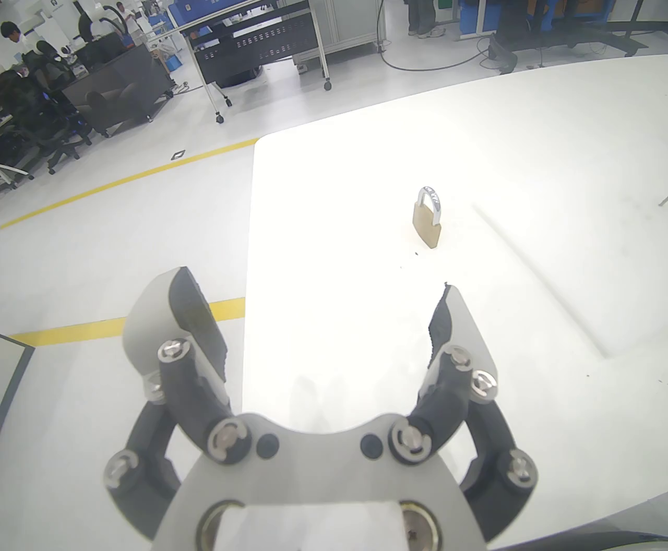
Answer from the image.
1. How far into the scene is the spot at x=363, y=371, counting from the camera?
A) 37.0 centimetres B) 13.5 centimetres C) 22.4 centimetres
C
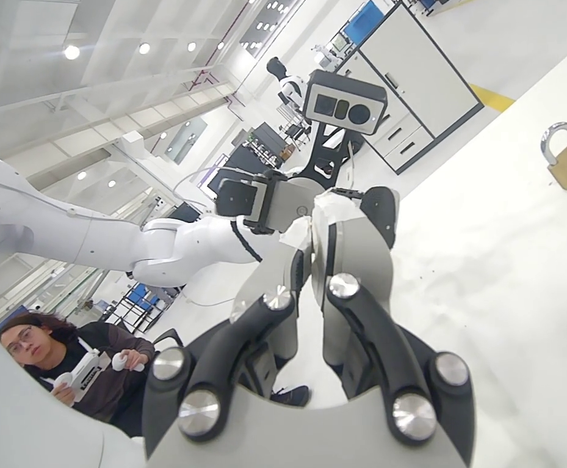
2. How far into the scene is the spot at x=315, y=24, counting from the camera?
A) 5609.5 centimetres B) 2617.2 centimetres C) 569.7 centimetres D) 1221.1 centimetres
C
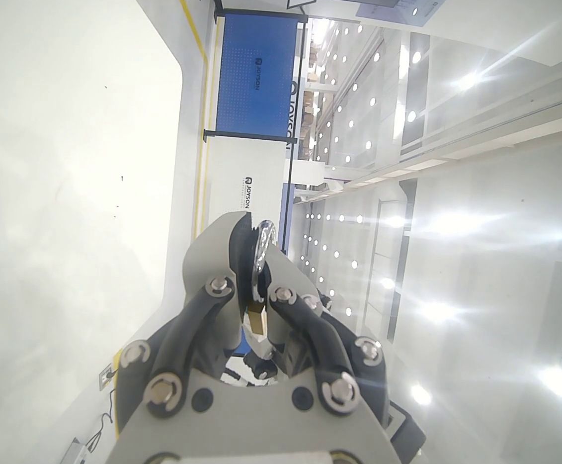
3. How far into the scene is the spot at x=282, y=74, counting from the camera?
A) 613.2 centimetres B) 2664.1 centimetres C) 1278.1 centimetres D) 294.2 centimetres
D
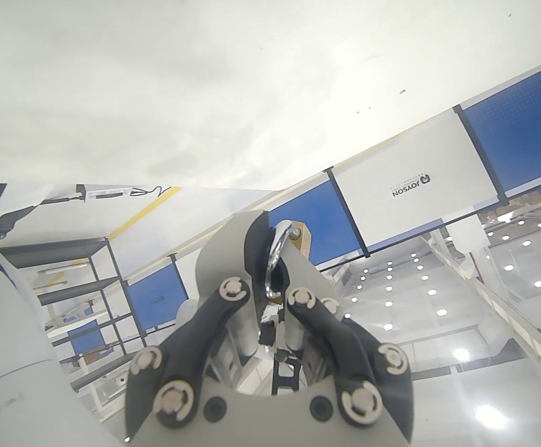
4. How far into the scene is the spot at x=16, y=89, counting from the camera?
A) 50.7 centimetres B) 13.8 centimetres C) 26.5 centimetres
B
